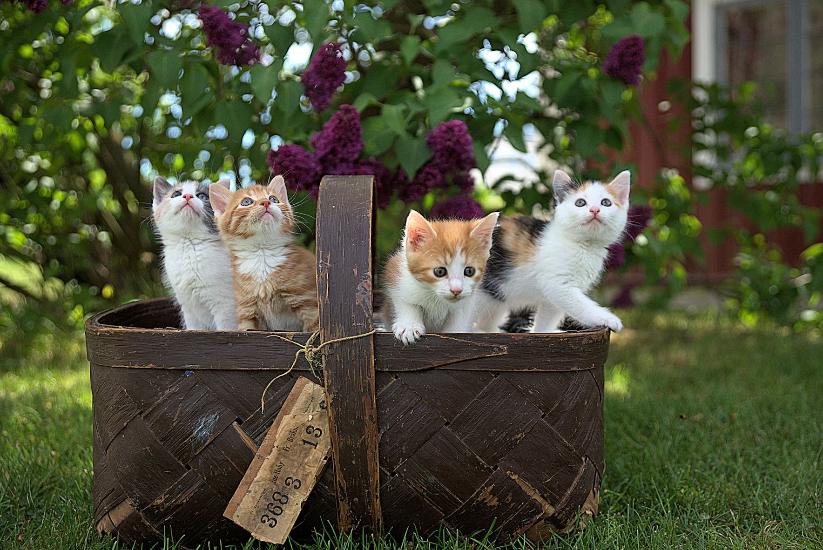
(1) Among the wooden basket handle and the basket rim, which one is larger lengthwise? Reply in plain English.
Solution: Size-wise, of the wooden basket handle and the basket rim, the bigger one is the basket rim.
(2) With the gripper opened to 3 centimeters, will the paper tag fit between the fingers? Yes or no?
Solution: no
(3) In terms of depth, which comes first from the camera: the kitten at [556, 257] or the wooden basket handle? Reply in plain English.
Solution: Depth-wise, of the kitten at [556, 257] and the wooden basket handle, the nearer is the wooden basket handle.
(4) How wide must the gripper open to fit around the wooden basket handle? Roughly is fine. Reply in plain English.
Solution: The wooden basket handle is roughly 4 centimeters across.
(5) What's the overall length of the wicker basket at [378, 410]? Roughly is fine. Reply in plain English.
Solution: Lengthwise, the wicker basket at [378, 410] comes in at around 47 centimeters.
